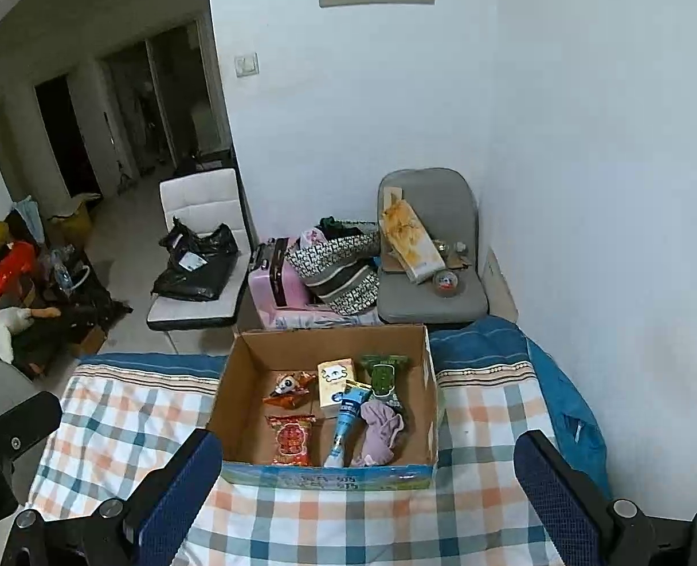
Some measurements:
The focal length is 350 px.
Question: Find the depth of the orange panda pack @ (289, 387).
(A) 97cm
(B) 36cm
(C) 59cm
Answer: C

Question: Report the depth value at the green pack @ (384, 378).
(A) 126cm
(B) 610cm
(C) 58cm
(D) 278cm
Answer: C

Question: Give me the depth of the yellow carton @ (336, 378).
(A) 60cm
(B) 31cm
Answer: A

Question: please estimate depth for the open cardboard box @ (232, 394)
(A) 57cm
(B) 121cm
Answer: A

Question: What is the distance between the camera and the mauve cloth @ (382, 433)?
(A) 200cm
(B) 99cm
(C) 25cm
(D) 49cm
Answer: D

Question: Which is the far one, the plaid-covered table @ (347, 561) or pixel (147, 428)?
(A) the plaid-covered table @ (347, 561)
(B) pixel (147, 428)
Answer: B

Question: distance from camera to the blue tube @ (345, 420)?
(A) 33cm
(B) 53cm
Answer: B

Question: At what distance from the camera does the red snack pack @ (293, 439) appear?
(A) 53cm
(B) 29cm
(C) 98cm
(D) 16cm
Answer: A

